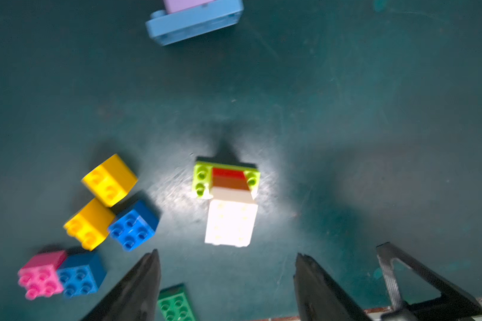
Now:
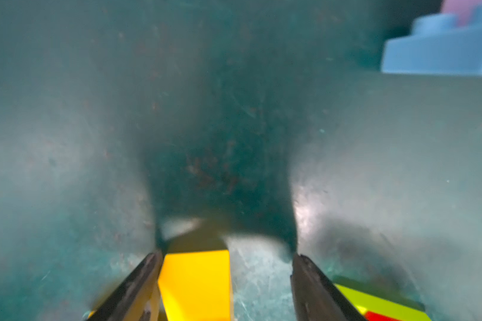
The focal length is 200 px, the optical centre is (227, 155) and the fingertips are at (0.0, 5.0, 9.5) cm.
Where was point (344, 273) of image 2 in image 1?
[204, 154]
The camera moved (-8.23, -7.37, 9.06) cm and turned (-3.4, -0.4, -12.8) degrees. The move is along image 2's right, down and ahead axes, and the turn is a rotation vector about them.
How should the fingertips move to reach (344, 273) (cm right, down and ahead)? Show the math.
In image 1: (204, 154)
Lens distortion: small
With the camera's turn undone = (204, 154) rotated by (3.4, 0.4, 12.8) degrees = (207, 137)
Disparity in x = 207 − 344 = -137 px
Pixels from centre = 207 − 227 = -20 px
Depth = (focal length × move right − pixels from centre × move ahead) / disparity = (200 × (-8.23) − (-20) × 9.06) / (-137) = (-1646 − (-181.2)) / (-137) = -1464.8 / (-137) = 10.7 cm
Right of the camera ≈ 6.3 cm
Down from the camera ≈ 6.0 cm
From the fingertips = (right, down, depth) − fingertips = (6.3, 6.0, 10.7) − (0.0, 5.0, 9.5) = (6.3, 1.0, 1.2) cm
Is that point where the fingertips would close? no
